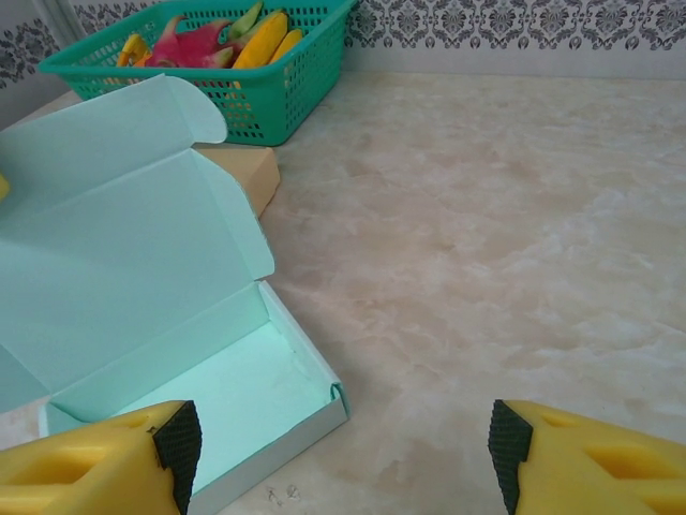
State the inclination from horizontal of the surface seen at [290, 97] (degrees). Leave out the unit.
75
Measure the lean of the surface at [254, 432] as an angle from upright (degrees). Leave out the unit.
88
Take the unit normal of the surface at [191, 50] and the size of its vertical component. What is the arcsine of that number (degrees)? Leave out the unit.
49
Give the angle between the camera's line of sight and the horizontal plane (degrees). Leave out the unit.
45
